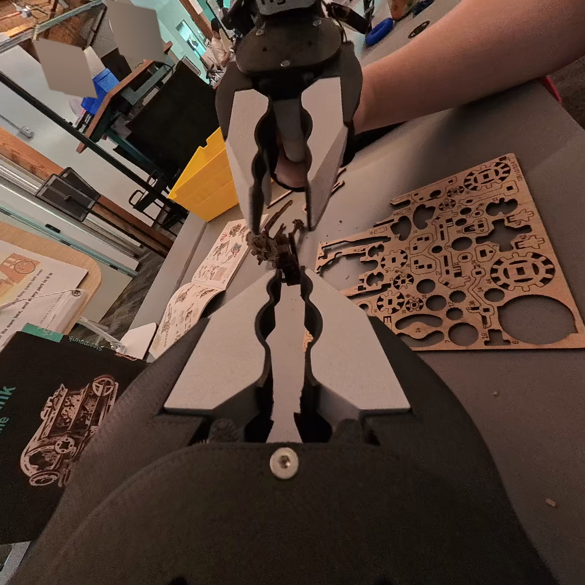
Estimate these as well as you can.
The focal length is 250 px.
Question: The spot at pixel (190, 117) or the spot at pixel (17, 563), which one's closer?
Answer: The spot at pixel (17, 563)

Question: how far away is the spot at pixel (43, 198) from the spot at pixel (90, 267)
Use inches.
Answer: 91.4 inches

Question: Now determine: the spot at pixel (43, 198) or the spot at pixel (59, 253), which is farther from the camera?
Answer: The spot at pixel (43, 198)

